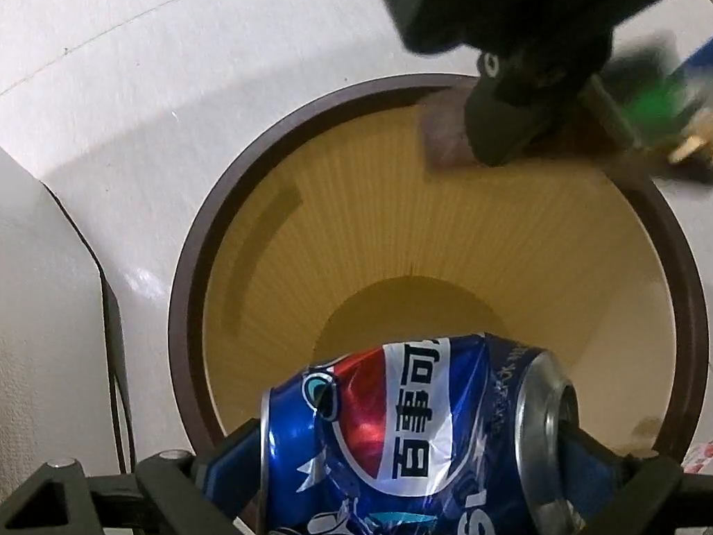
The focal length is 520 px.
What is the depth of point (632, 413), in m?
0.265
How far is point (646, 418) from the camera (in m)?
0.248
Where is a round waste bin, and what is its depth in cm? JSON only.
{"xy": [324, 248], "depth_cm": 36.0}
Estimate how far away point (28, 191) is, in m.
0.395
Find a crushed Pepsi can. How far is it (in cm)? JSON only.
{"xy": [416, 454], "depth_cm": 11.8}
